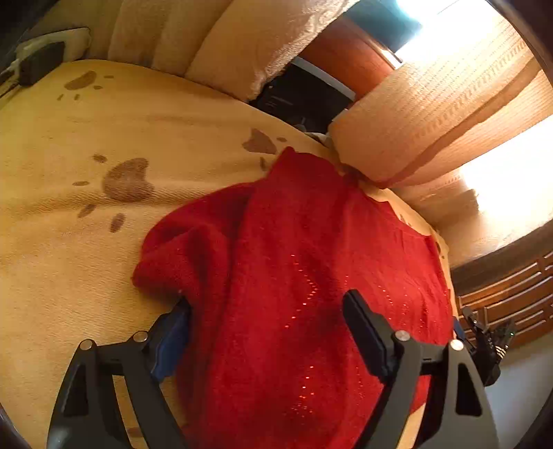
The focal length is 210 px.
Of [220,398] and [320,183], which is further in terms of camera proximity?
[320,183]

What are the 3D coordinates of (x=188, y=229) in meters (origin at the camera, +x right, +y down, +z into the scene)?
(-0.050, -0.003, 0.120)

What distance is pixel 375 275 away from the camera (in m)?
0.189

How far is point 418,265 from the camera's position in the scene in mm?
269

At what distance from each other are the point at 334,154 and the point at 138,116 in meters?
0.249

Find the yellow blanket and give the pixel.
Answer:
(86,241)

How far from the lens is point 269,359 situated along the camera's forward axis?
10.2 centimetres

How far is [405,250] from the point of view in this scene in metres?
0.262

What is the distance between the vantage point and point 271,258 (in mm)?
135

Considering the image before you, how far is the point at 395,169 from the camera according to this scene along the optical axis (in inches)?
8.91

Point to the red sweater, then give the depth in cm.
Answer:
(294, 259), 14.3 cm

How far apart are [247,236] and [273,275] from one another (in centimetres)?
2.9

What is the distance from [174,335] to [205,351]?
1.9 centimetres

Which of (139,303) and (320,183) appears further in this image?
(320,183)

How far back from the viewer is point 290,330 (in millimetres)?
118

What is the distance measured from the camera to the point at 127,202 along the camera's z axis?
4.53 inches

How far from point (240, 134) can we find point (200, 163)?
0.063m

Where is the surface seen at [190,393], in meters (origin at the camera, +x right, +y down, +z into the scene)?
(-0.045, 0.087, 0.087)

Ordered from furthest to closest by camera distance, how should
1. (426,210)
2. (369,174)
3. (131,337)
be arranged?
(426,210) → (369,174) → (131,337)
